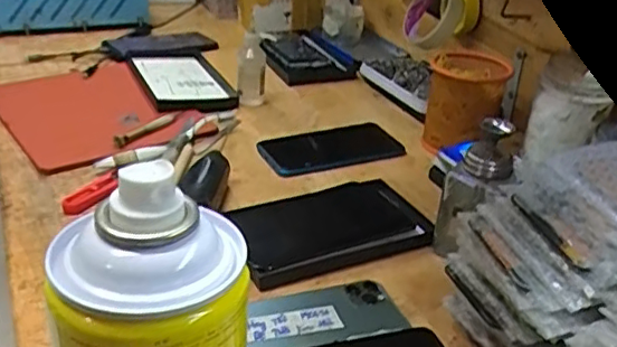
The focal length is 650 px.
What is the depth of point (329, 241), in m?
0.564
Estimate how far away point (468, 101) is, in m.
0.677
